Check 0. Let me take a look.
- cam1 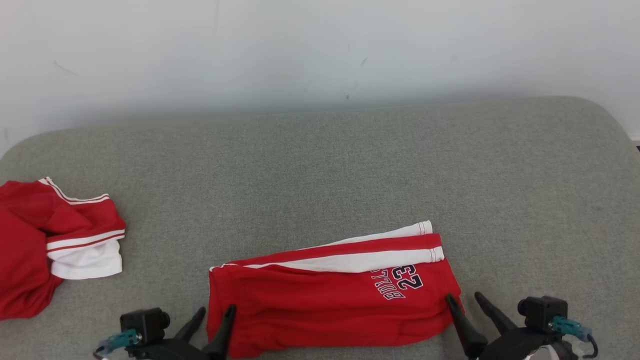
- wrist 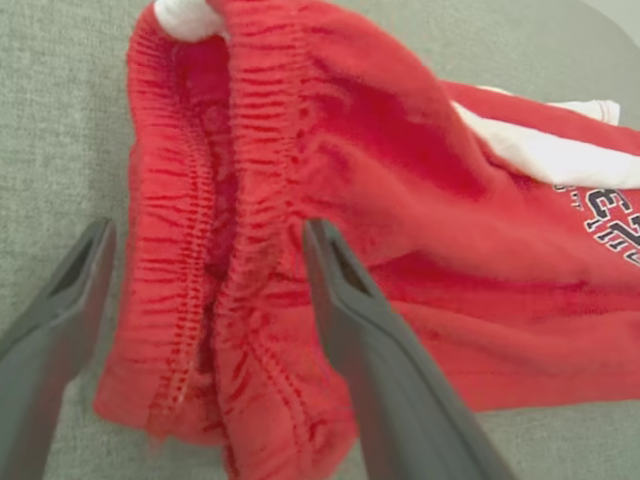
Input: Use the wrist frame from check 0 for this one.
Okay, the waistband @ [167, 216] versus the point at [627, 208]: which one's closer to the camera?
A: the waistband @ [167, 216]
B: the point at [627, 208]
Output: A
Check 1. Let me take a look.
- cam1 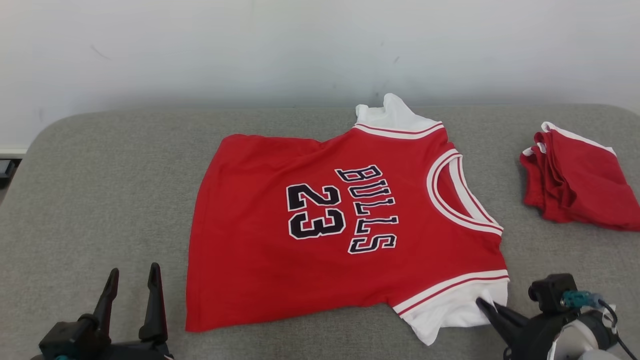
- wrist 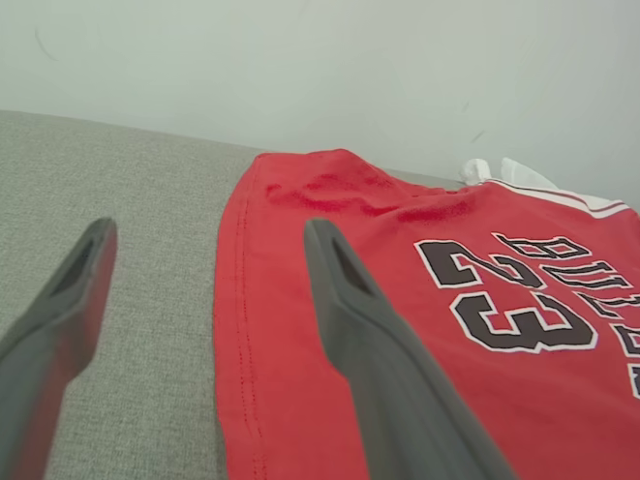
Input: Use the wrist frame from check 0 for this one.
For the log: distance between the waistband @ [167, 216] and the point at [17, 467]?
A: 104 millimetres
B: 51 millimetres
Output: B
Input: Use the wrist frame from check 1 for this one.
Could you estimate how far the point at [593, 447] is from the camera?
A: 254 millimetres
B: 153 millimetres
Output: A
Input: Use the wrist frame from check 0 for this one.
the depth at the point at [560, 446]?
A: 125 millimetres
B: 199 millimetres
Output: B
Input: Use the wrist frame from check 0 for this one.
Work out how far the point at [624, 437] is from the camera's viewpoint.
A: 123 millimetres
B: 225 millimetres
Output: B
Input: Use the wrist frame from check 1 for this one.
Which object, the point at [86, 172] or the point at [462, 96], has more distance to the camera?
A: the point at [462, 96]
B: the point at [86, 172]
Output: A
